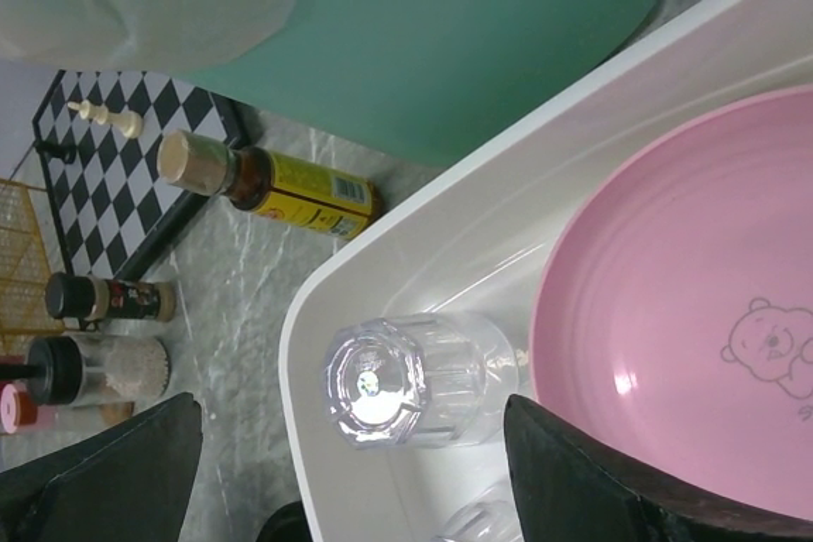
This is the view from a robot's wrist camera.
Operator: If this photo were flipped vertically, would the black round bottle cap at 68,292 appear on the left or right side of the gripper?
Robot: left
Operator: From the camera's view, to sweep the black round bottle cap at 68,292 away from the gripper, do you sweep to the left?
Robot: yes
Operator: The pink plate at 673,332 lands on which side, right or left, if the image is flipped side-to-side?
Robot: left
